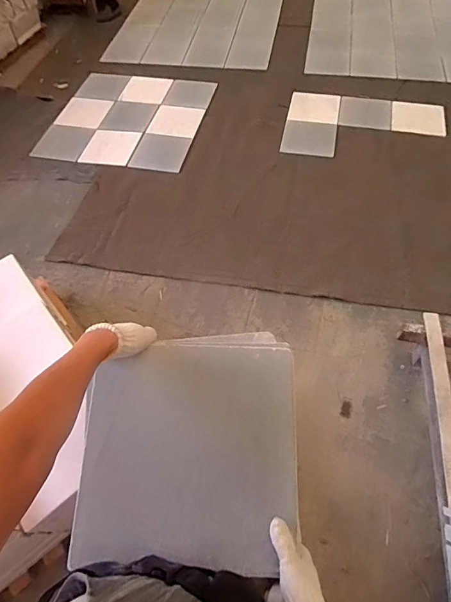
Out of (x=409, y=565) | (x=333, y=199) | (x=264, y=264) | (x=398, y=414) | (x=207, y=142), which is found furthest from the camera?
(x=207, y=142)

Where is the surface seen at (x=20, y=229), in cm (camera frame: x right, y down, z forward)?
(-106.6, -37.2, 204.3)

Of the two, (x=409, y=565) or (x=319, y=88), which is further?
(x=319, y=88)

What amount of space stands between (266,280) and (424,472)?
0.94m

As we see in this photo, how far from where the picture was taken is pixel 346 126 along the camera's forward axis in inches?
90.64

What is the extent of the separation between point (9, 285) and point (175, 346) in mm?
1093

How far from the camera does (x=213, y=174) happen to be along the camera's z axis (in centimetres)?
219.5

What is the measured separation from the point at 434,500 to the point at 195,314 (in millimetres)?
1072

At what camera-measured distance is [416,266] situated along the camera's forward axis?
1732 mm

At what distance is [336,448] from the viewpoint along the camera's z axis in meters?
1.34

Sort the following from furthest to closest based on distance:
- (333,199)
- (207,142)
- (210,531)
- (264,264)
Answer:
(207,142)
(333,199)
(264,264)
(210,531)

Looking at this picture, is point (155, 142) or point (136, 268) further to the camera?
point (155, 142)

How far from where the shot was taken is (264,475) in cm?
54.7

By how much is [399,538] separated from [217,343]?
102.0 cm

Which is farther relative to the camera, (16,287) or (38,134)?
(38,134)

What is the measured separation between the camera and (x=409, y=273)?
171.3 cm

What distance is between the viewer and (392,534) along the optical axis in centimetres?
119.8

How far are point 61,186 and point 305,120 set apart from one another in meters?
1.48

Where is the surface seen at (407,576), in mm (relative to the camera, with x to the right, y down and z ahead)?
(533, 805, 1150)

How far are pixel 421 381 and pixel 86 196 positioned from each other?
1.86 m

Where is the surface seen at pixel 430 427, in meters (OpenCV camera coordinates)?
(0.676, 0.417, 1.291)

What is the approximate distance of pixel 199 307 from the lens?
173.1cm

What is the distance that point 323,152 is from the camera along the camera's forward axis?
2247mm
